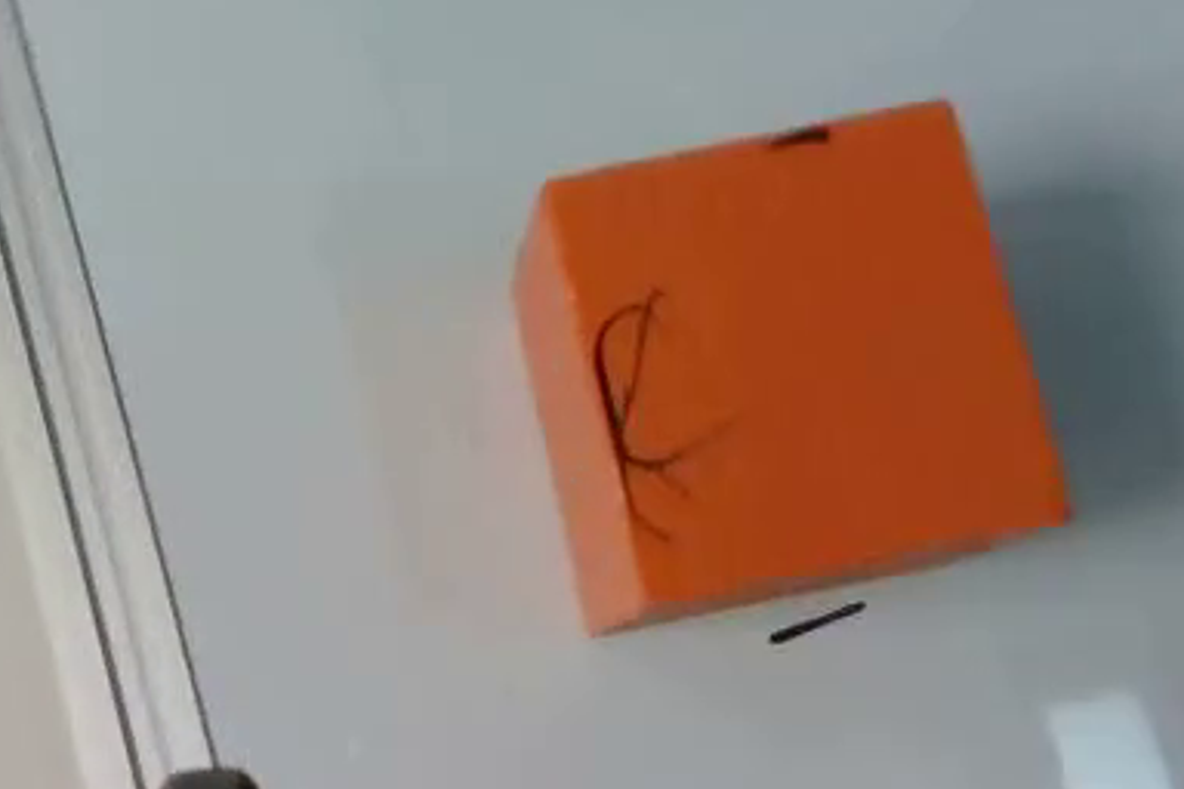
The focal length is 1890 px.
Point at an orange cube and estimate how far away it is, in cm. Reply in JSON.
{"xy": [790, 399], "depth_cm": 21.5}
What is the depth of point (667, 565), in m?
0.212
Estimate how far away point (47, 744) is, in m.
0.258
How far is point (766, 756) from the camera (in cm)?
25.8
